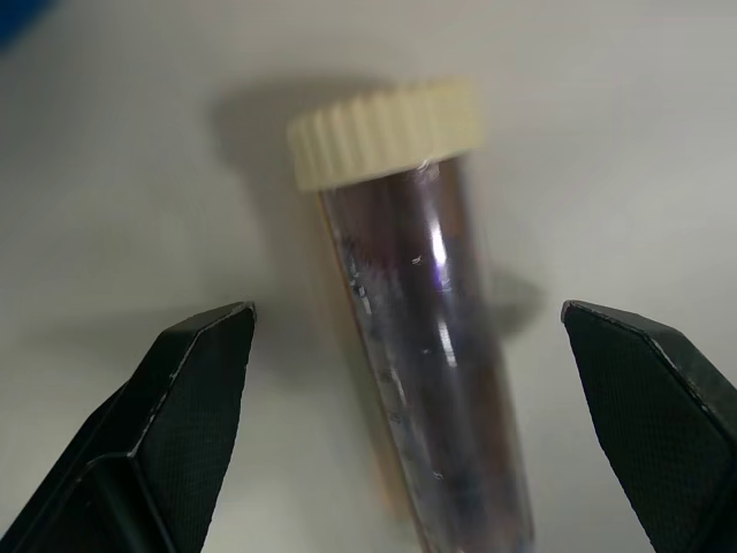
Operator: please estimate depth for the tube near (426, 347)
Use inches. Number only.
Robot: 3.6
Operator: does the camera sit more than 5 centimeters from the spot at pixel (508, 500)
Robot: yes
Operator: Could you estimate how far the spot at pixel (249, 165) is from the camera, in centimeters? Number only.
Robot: 10.4
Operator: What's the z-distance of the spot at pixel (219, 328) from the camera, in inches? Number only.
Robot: 3.3
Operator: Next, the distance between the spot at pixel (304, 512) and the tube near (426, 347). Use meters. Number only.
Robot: 0.063
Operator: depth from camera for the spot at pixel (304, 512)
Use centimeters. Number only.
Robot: 12.1
